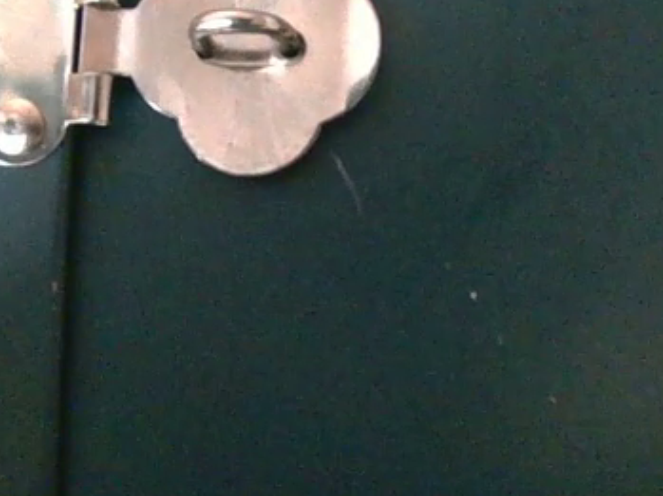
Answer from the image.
Input: How far from the camera would you say point 318,487 is?
Output: I'd say 0.065 meters.
Input: I need the actual distance from point 137,65 to point 133,232, not the on-screen one.
Output: 0.015 meters or so.
Input: What depth would a depth sensor at the camera report for point 221,381?
Output: 0.066 meters, roughly.
Input: depth from camera for point 137,65
Output: Looks like 0.064 meters.
Input: At what distance from the camera does point 78,477 appear?
Output: 0.068 meters, roughly.
Input: Find the depth of point 133,232.
Output: Estimated at 0.066 meters.
Input: Report the point-to-point distance between point 261,38 and point 78,477.
Output: My estimate is 0.042 meters.
Input: Estimate the distance between the camera and point 261,38.
Output: Somewhere near 0.061 meters.
